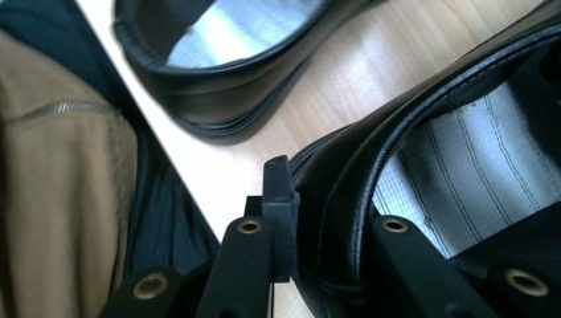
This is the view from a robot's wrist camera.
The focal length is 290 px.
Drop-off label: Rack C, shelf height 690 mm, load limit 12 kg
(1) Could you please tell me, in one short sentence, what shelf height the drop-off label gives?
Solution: The shelf height on the label is 690 mm.
(2) Camera-to-collar near x=344, y=199 range?
Solution: ~7.5 centimetres
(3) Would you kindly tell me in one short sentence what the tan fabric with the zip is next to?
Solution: The tan fabric with the zip is next to dark cloth.
(4) How far away from the viewer does pixel x=126, y=240 sit?
Solution: ~26.0 centimetres
(5) Could you estimate how far pixel x=179, y=221 is from the camera?
Solution: ~27.2 centimetres
(6) Estimate the true distance between pixel x=363, y=109 and the collar near x=344, y=199.
Solution: ~14.0 centimetres
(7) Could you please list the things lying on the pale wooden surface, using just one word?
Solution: Shoes
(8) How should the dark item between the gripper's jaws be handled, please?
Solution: Grip its edge gently.
